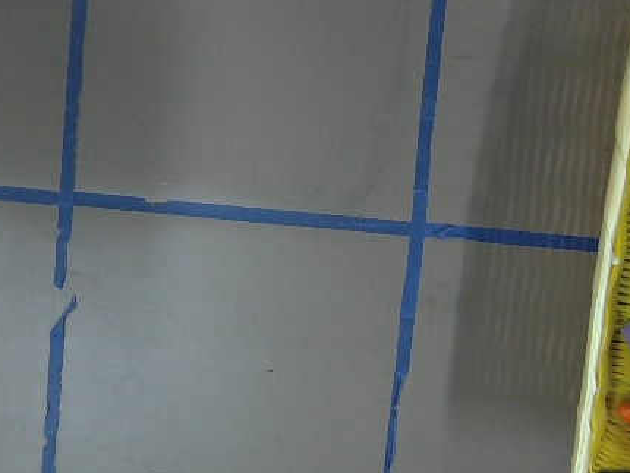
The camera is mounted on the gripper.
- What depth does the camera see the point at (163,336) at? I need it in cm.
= 48.4
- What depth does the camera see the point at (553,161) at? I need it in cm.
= 46.3
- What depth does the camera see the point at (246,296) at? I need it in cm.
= 47.9
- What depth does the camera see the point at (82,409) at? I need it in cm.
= 49.1
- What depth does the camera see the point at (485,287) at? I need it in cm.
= 47.1
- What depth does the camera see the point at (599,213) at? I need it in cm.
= 46.4
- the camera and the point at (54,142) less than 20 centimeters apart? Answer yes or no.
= no
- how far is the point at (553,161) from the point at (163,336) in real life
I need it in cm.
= 29.7
